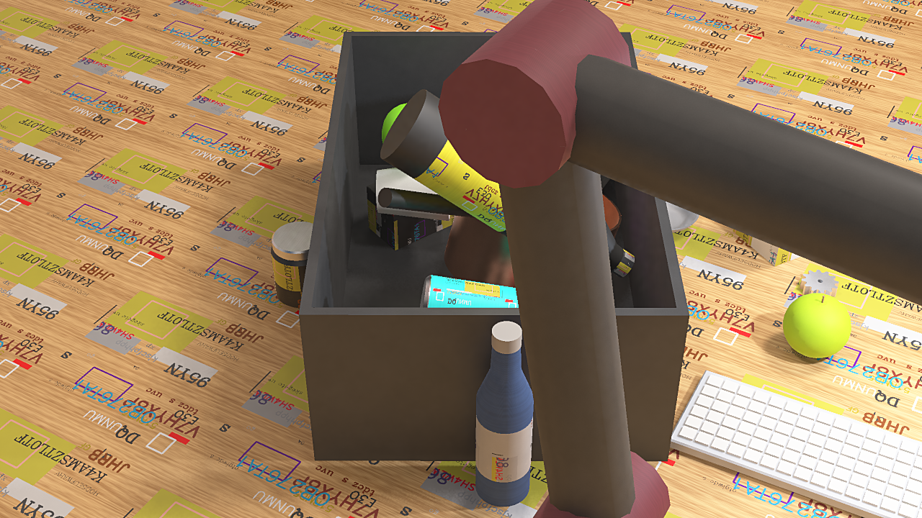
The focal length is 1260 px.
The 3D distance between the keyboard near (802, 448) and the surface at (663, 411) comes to 0.2 m.
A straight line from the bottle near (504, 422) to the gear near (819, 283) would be 0.6 m long.
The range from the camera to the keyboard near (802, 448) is 1.4 m.
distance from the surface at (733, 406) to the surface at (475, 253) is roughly 0.4 m
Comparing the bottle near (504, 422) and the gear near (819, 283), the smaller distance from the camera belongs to the bottle.
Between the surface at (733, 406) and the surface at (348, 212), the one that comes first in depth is the surface at (733, 406).
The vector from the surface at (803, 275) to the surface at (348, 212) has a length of 0.6 m.
